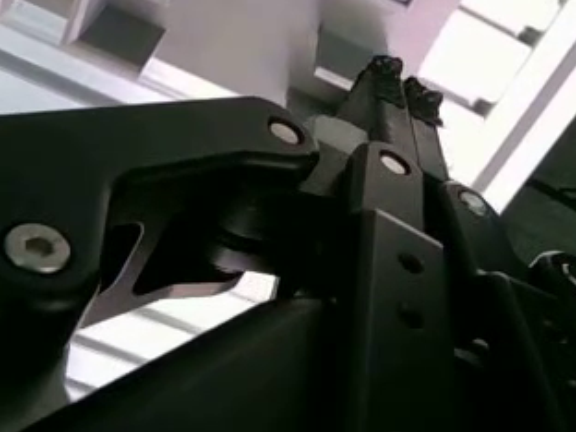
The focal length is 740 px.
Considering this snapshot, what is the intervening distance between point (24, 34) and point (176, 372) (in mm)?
299

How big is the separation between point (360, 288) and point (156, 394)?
2.7 centimetres

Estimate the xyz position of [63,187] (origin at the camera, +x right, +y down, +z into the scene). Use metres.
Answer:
(-0.025, -0.003, 0.084)

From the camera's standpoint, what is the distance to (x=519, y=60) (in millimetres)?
320

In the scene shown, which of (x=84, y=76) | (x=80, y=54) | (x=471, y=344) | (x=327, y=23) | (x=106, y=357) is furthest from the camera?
(x=106, y=357)

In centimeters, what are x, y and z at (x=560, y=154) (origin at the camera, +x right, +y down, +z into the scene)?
(49.1, -11.1, 128.9)

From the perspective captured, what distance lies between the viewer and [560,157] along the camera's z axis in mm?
1292

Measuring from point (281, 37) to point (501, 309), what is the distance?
24.2 cm

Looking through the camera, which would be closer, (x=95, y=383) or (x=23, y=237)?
(x=23, y=237)

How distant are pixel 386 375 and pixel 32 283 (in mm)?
36

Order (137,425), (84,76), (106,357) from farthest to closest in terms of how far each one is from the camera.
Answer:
(106,357) → (84,76) → (137,425)

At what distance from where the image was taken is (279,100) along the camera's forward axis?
0.34 metres

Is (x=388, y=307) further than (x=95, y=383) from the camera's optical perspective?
No

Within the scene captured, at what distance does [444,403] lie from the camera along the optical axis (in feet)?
0.25

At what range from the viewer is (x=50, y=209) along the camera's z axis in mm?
81

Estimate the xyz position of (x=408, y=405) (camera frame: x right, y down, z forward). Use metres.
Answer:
(0.012, 0.018, 0.072)

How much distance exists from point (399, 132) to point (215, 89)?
0.690 ft

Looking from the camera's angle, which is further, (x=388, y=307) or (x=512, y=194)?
(x=512, y=194)

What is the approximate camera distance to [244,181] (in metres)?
0.11

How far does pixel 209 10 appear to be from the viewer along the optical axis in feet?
1.03

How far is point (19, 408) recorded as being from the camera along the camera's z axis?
0.07m

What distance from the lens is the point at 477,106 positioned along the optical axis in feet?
1.10

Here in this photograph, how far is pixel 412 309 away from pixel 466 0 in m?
0.25
